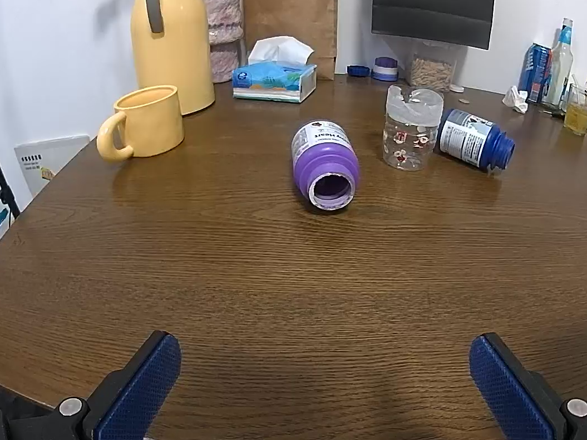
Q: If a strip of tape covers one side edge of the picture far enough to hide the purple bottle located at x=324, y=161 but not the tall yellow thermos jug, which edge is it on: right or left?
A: right
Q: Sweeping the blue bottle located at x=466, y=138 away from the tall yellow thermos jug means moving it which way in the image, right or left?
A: right
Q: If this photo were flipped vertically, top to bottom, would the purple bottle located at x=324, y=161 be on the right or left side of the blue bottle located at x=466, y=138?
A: left
